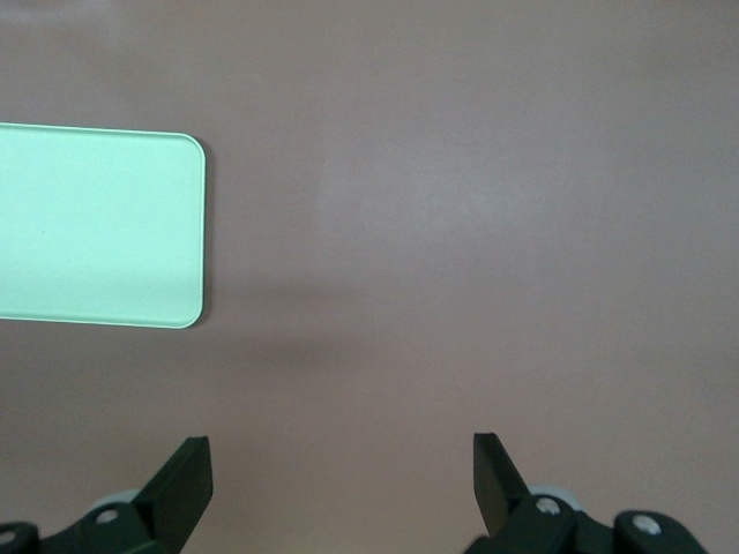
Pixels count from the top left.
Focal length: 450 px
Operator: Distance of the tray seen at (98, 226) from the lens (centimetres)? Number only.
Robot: 61.1
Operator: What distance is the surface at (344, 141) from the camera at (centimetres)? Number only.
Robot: 60.1
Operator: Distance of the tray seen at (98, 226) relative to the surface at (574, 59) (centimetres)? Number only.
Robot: 68.3
